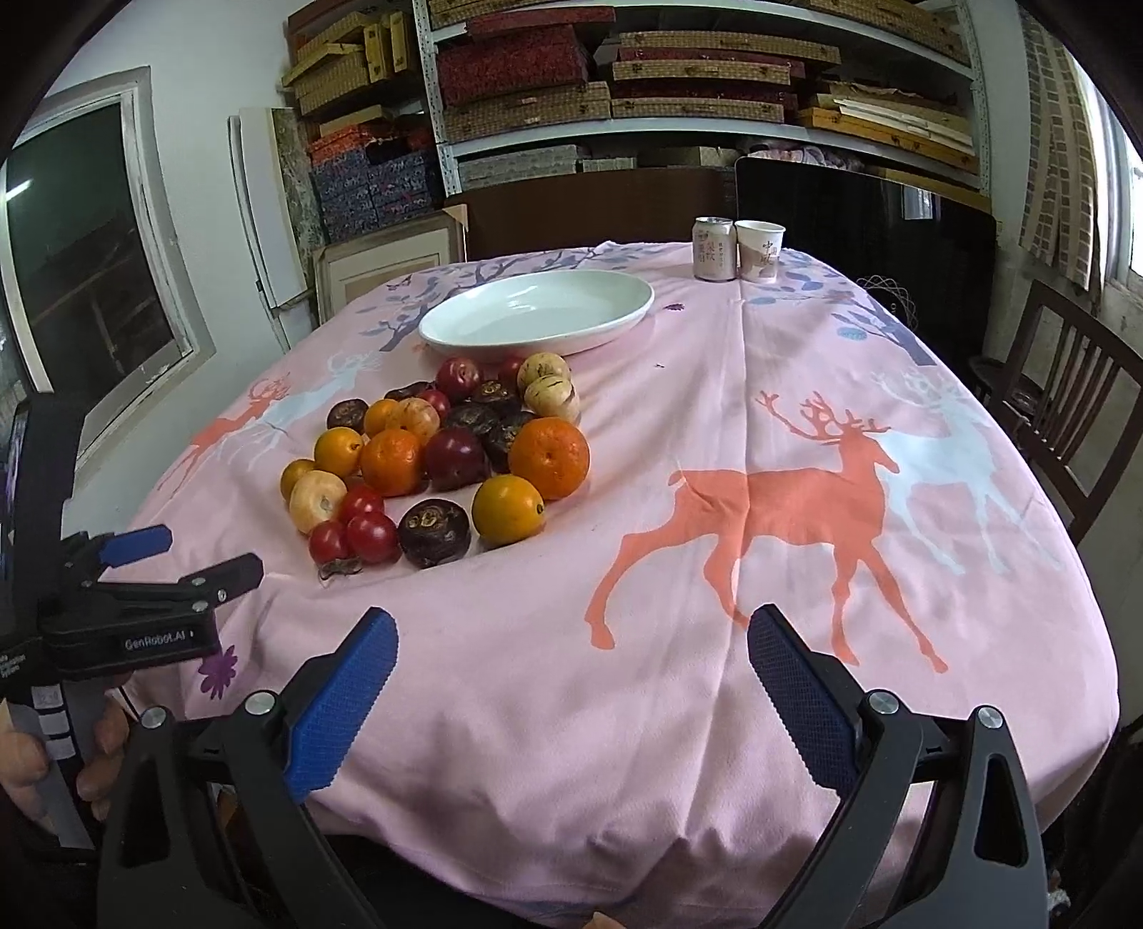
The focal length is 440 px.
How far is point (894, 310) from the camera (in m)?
1.040
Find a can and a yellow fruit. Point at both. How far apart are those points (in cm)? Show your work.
Can: at (712, 236), depth ≈ 51.3 cm
Yellow fruit: at (506, 504), depth ≈ 22.3 cm
Difference in the image plane ≈ 41.8 cm
Depth difference = 51.3 - 22.3 = 29.0 cm
Straight-line distance = √(difference in the image plane² + depth difference²) = √(41.8² + 29.0²) = 50.9 cm
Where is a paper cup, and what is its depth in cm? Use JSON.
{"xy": [759, 240], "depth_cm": 49.0}
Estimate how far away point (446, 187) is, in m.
1.194
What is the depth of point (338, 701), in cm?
7.6
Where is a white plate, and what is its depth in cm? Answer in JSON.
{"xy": [549, 311], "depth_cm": 49.4}
